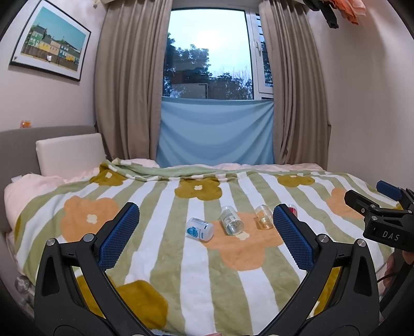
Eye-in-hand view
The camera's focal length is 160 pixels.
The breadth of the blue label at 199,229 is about 8.8 cm.
